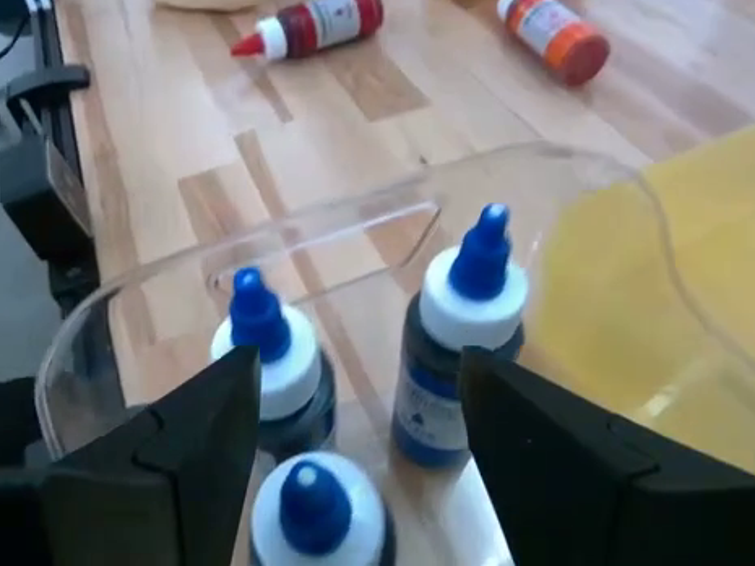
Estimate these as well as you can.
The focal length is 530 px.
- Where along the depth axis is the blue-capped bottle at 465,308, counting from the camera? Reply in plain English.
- By my estimate, the blue-capped bottle at 465,308 is 0.134 metres from the camera.
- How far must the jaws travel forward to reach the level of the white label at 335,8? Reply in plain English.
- The axial distance from the jaws to the white label at 335,8 is 0.333 metres.
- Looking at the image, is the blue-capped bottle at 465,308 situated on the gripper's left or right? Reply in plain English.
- To line up with the blue-capped bottle at 465,308, the gripper must shift right.
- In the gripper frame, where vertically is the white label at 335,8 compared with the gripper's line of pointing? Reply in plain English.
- For the arm to point straight at the white label at 335,8, its up/down shift in the gripper's own frame is 0.105 metres up.
